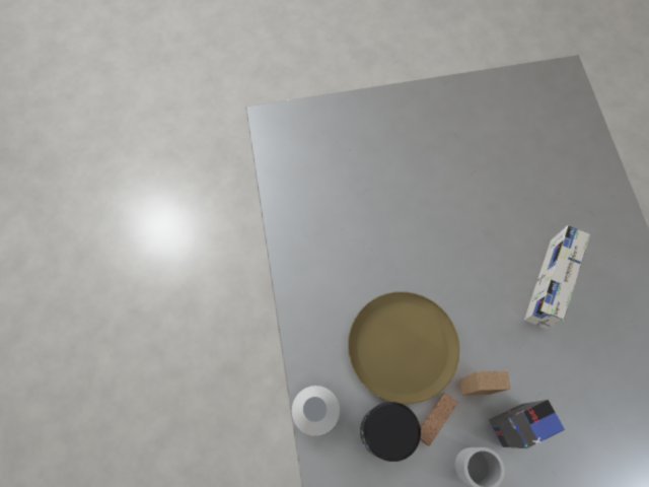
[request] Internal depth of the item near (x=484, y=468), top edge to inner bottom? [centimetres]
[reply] About 6 centimeters.
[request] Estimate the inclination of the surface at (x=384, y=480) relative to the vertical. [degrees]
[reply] About 90 deg.
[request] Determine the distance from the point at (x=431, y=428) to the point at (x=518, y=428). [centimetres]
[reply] About 13 centimeters.
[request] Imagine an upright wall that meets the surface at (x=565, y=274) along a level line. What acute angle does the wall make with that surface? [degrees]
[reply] About 90 deg.
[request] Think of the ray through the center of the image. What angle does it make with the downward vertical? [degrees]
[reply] About 19 deg.
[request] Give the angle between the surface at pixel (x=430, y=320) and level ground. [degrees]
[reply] About 1 deg.
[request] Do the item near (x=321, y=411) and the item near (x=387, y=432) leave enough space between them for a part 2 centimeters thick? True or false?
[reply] True.
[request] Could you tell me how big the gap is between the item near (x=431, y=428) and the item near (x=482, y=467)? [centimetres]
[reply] About 4 centimeters.
